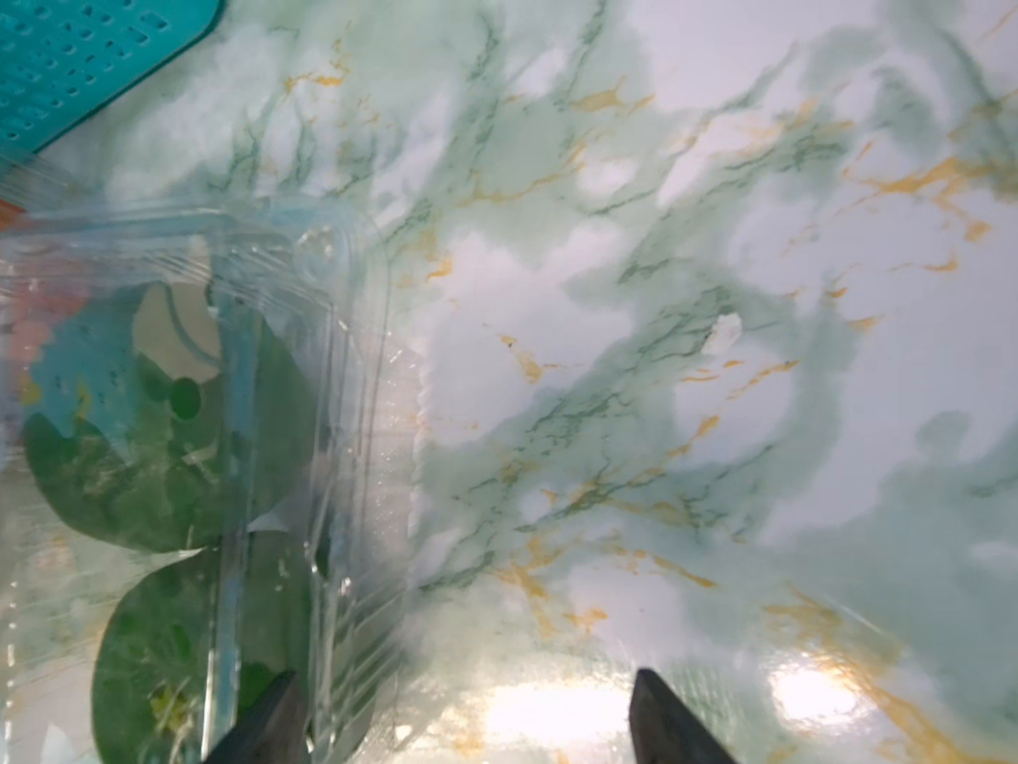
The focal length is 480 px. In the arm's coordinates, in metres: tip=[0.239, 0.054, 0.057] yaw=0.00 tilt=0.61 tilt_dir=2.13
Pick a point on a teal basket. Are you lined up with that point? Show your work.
Teal basket: at (40, 61)
Where the gripper would land if lowered vertically: (515, 613)
Gap right in the picture: about -0.176 m
Gap up in the picture: about 0.180 m
Picture right, in the arm's axes = (cos(yaw), sin(yaw)) = (cos(0.00), sin(0.00)) = (1.000, 0.000)
Picture up, in the arm's axes = (-sin(yaw), cos(yaw)) = (0.000, 1.000)
Move = gap right * picture right + gap up * picture up = -0.176 * (1.000, 0.000) + 0.180 * (0.000, 1.000) = (-0.176, 0.180) m
Target = tip + move = (0.239, 0.054) + (-0.176, 0.180) = (0.063, 0.234) m
Distance to move = sqrt((-0.176)^2 + 0.180^2) = 0.252 m
Lined up (within 0.02 m)? 0.252 >= 0.02, so no
